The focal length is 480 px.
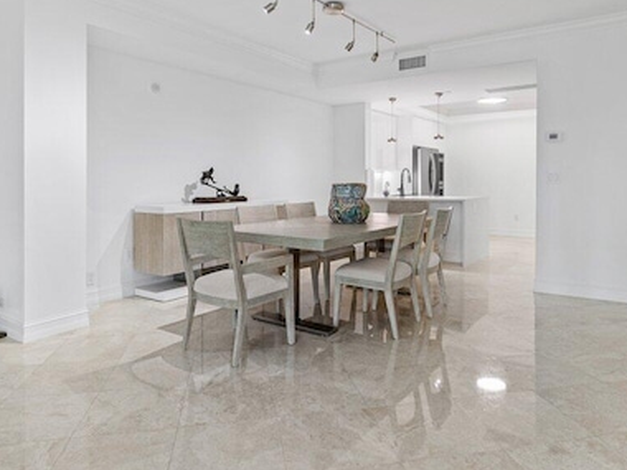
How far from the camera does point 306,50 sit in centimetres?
522

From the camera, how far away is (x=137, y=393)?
251cm

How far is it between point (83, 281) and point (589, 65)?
15.1 feet

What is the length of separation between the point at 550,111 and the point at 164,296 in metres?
3.94

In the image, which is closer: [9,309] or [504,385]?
[504,385]

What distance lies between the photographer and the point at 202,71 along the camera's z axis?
16.6ft

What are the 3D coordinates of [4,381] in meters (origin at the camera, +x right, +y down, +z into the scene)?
(-1.65, 0.77, 2.71)

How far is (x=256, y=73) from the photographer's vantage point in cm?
515

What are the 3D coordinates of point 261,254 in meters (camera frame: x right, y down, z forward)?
(-0.42, 0.15, 3.99)

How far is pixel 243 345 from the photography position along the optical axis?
10.5ft

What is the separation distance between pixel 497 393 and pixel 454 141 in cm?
826

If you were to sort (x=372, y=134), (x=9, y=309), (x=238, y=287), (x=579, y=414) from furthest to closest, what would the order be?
(x=372, y=134)
(x=9, y=309)
(x=238, y=287)
(x=579, y=414)

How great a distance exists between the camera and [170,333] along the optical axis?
346 cm

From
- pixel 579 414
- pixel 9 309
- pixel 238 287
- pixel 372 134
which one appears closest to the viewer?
pixel 579 414

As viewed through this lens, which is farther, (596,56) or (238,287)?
(596,56)

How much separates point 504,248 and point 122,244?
223 inches

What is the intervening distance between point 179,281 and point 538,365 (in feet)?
11.2

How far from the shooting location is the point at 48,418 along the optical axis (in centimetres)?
229

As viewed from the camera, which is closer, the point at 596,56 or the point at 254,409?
the point at 254,409

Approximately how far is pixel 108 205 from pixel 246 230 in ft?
5.89

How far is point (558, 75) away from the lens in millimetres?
4258

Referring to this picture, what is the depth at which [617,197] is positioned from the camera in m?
4.08

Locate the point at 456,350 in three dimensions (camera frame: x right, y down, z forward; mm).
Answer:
(897, 710, 3020)
